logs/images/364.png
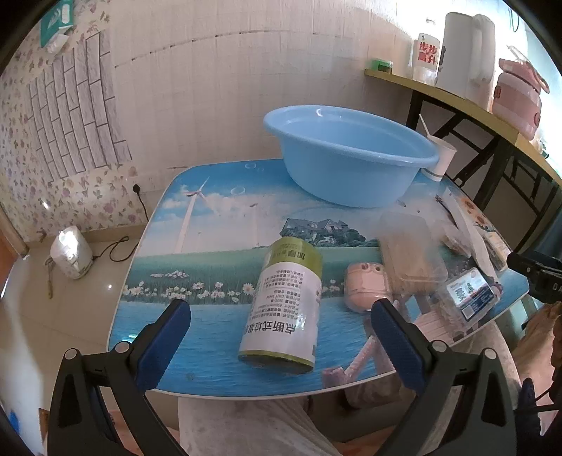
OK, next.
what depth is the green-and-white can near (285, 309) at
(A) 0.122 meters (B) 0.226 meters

(A)

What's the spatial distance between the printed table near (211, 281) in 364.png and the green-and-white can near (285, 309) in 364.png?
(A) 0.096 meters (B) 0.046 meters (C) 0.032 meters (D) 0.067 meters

(A)

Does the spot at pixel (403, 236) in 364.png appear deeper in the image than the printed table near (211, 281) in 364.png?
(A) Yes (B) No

(A)

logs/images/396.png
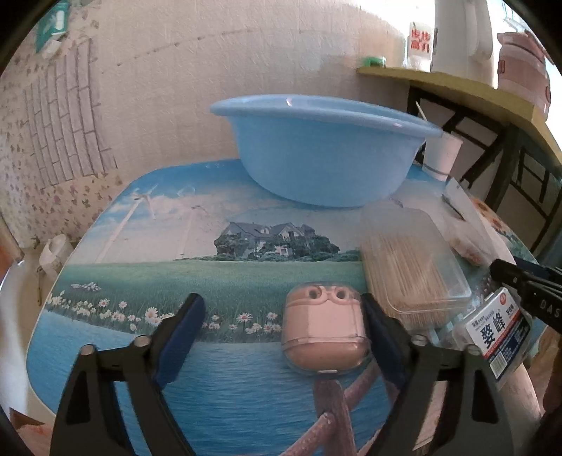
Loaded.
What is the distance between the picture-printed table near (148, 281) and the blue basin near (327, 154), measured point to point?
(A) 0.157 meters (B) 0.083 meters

(A)

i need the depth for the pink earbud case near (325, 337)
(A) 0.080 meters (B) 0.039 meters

(A)

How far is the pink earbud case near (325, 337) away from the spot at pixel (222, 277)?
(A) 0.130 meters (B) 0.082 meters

(B)

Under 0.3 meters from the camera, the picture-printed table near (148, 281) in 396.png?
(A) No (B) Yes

(B)

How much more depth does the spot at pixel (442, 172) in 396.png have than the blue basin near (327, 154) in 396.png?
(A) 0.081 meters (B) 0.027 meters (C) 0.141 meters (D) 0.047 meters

(C)

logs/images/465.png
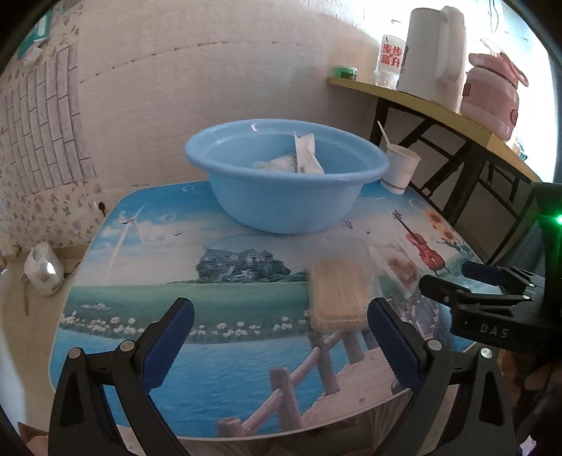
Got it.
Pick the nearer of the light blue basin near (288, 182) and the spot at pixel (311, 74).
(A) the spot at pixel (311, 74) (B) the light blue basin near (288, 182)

(B)

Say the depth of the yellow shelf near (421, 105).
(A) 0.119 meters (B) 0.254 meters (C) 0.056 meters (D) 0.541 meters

(B)

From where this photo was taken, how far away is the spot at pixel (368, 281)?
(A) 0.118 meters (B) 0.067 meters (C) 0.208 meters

(C)

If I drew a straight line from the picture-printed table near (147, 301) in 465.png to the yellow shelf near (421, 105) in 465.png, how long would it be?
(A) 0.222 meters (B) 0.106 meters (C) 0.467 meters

(C)

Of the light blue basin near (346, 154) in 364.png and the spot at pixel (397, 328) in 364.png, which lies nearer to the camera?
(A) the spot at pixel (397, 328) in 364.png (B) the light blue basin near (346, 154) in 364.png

(A)

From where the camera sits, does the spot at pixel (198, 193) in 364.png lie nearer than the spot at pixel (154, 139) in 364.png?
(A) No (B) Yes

(B)

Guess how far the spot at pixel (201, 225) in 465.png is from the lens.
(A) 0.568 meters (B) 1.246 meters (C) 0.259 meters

(C)

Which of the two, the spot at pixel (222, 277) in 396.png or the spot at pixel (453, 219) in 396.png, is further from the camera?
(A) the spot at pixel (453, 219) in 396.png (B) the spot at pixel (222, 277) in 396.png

(A)

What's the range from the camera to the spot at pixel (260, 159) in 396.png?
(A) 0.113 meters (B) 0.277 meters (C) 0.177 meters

(C)

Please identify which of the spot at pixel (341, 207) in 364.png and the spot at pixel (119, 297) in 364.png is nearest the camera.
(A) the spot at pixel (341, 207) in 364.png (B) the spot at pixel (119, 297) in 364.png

(B)

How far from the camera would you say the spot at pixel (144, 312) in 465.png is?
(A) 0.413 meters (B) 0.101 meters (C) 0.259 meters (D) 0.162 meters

(D)

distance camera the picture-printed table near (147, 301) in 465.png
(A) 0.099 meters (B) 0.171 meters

(B)

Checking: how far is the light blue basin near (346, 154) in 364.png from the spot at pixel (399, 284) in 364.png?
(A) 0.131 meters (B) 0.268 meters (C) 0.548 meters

(A)

